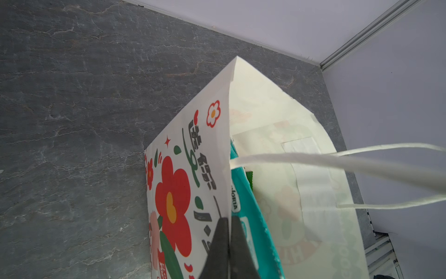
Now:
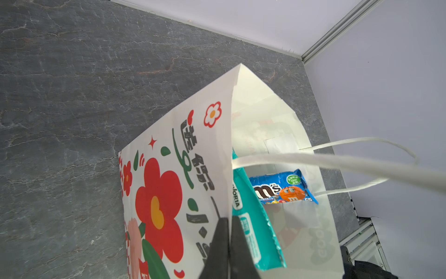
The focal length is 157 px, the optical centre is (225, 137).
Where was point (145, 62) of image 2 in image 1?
[173, 65]
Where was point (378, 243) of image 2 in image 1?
[395, 261]
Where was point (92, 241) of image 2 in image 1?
[121, 228]
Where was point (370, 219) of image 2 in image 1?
[387, 235]
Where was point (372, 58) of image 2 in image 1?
[395, 69]
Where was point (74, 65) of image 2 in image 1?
[111, 65]
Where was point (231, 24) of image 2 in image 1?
[253, 31]
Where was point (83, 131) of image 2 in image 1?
[117, 126]
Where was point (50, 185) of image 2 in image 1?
[87, 173]
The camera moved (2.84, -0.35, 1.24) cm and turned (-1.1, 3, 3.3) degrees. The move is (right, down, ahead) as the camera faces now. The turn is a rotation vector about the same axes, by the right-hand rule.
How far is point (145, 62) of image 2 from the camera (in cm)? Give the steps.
Same point in image 1: (173, 65)
Lens distortion: small, but non-square pixels can throw off triangulation
Depth ≈ 38.9 cm
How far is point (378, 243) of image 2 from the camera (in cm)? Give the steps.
Same point in image 1: (395, 261)
Lens distortion: small, but non-square pixels can throw off triangulation
Depth ≈ 60.1 cm
